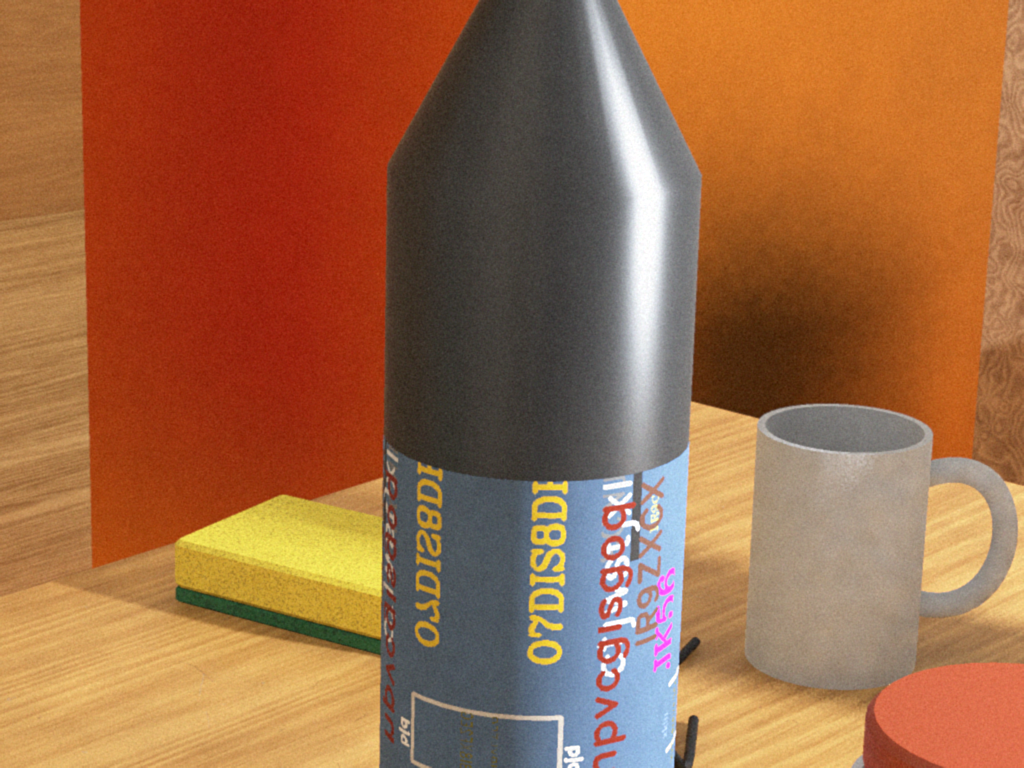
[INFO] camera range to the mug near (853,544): 36.0 inches
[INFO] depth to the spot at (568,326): 25.8 inches
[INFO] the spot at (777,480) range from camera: 36.3 inches
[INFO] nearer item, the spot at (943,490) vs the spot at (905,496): the spot at (905,496)
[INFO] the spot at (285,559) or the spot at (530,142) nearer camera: the spot at (530,142)
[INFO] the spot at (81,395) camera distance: 135.4 inches
